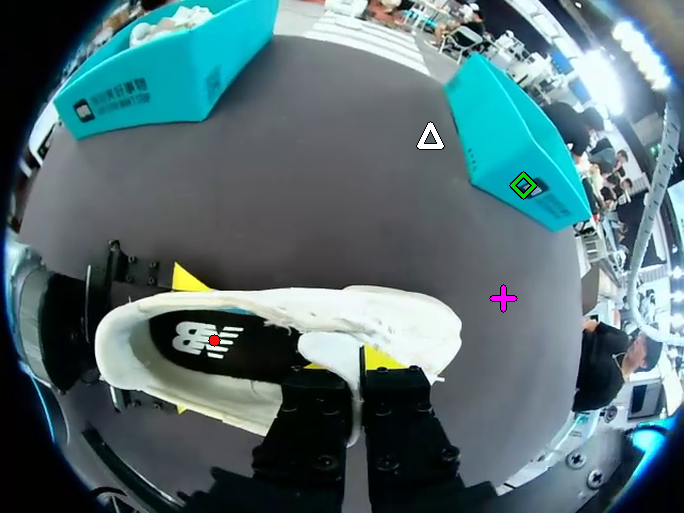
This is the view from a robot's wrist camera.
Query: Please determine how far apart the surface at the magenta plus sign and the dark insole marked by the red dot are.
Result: About 376 mm
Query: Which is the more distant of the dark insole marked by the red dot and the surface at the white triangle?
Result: The surface at the white triangle
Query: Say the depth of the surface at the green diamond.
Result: About 289 mm
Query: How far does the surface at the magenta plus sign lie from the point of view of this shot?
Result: About 299 mm
